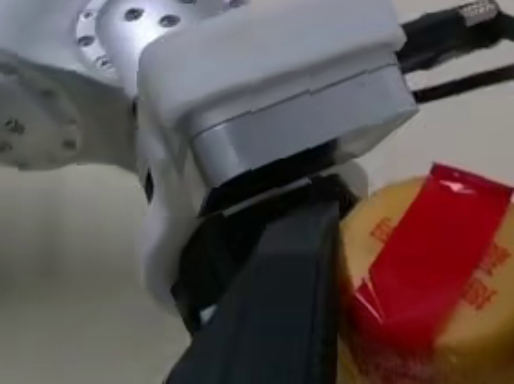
Is the left half of the image free of the yellow cap @ (480, 372)?
=> yes
With image rows numbered from the top starting at zero, is the row number of the yellow cap @ (480, 372) smaller than that of the red label @ (414, 284)?
=> no
If the camera turned toward the red label @ (414, 284) and badly overshot, from which edge of the view would the red label @ (414, 284) leave, right or left?
=> left
